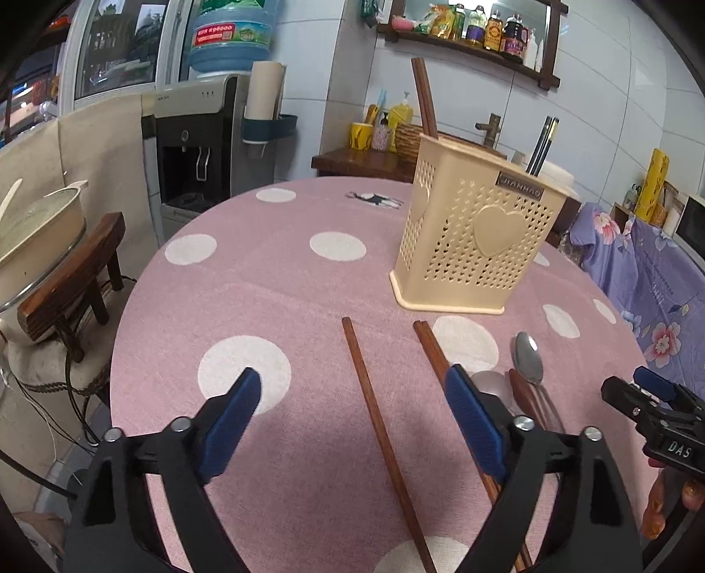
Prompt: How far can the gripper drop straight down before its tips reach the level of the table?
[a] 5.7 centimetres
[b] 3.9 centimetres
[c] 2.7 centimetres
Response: [a] 5.7 centimetres

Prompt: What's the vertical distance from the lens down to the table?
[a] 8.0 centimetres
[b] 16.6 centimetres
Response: [b] 16.6 centimetres

